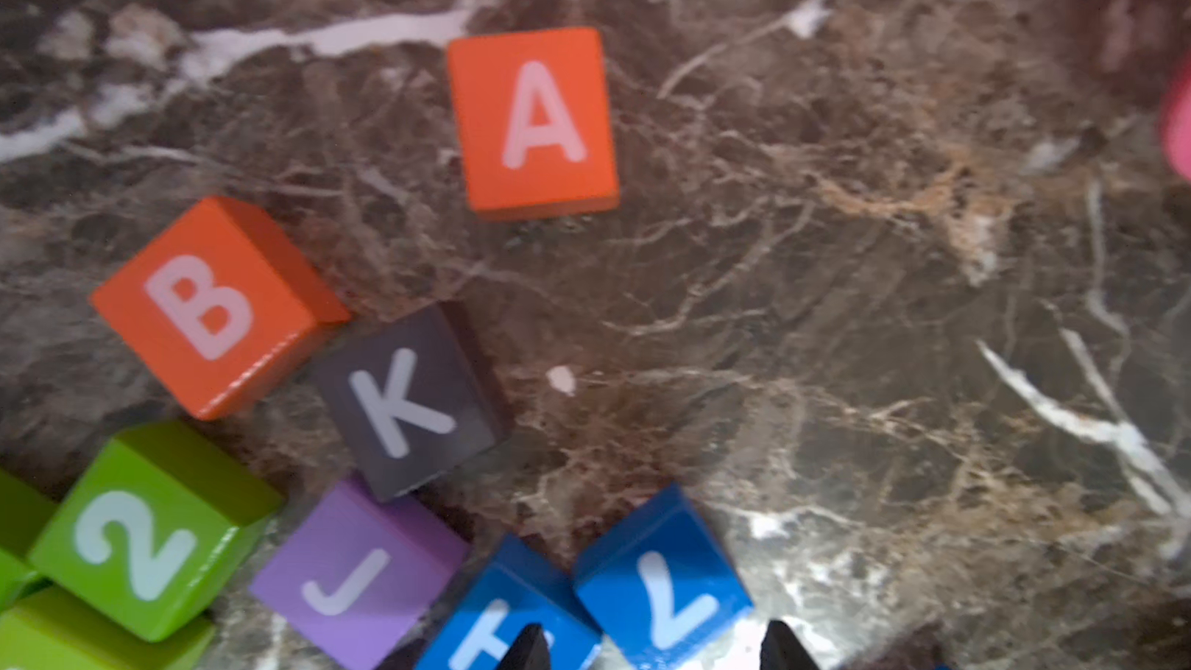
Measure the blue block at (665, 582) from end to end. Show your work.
True size ≈ 3.0 cm
Edges: (604, 630), (717, 542)
Apparent size = √((717 − 604)² + (630 − 542)²) = 143 px
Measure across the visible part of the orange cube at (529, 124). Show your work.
True size ≈ 2.9 cm
Edges: (458, 133), (608, 115)
Apparent size = √((608 − 458)² + (133 − 115)²) = 151 px
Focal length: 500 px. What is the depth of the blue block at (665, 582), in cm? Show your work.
Depth = focal length × true size / apparent size = 500 × 3.0 / 143 = 10.5 cm
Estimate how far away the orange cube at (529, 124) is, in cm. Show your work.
Depth = focal length × true size / apparent size = 500 × 2.9 / 151 = 9.6 cm
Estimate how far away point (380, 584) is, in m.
0.102
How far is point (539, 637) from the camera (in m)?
0.090
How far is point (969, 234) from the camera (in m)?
0.122
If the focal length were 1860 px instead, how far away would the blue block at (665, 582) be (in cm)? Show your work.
Depth = focal length × true size / apparent size = 1860 × 3.0 / 143 = 39.0 cm
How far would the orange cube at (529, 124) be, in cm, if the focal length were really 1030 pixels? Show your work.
Depth = focal length × true size / apparent size = 1030 × 2.9 / 151 = 19.8 cm
